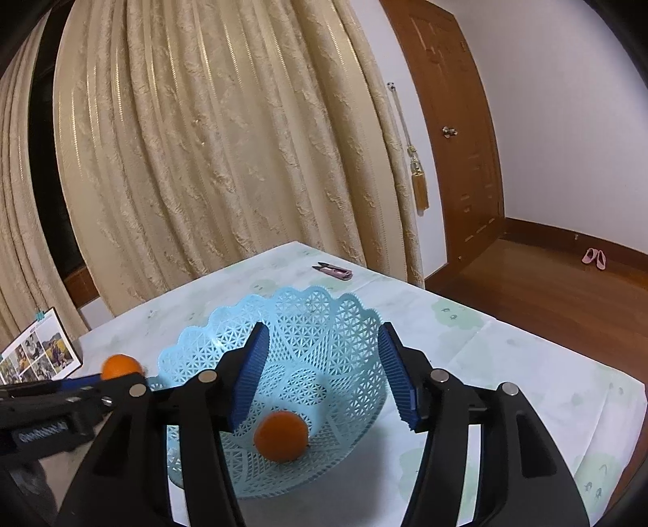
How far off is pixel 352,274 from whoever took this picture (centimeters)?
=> Depth: 38.6 centimeters.
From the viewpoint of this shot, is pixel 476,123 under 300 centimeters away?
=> Yes.
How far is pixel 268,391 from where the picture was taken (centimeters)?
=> Approximately 20.5 centimeters.
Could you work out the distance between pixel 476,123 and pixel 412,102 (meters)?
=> Around 0.825 meters, point to point.
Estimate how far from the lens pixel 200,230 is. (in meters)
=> Pixel 200,230 sits about 0.738 meters away.
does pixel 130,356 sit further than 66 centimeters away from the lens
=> No.
